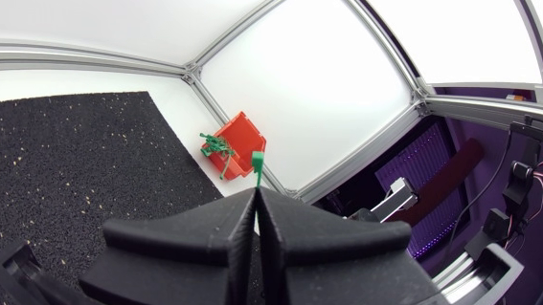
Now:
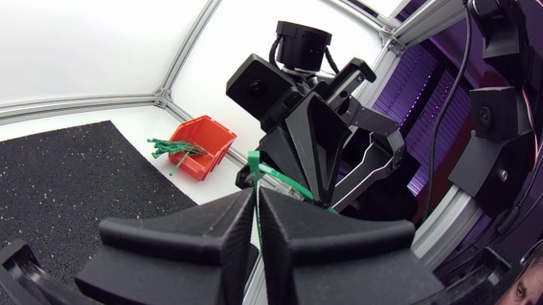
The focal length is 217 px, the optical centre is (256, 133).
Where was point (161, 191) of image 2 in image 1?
[206, 193]
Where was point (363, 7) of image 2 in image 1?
[410, 64]
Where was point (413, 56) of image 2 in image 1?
hidden
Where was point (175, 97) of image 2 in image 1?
[206, 76]
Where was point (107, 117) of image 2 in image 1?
[142, 86]
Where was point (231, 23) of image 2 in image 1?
[289, 26]
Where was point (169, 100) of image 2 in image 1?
[198, 78]
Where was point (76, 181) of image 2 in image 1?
[123, 176]
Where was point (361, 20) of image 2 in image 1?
[402, 72]
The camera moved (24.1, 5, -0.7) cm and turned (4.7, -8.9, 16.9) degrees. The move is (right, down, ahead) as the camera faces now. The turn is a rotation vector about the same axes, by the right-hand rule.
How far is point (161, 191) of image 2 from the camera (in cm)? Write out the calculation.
Match in image 1: (206, 193)
Lens distortion: too large to triangulate
Depth: about 48.4 cm
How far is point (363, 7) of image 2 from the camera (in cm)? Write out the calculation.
Match in image 1: (410, 64)
Lens distortion: too large to triangulate
Depth: about 67.5 cm
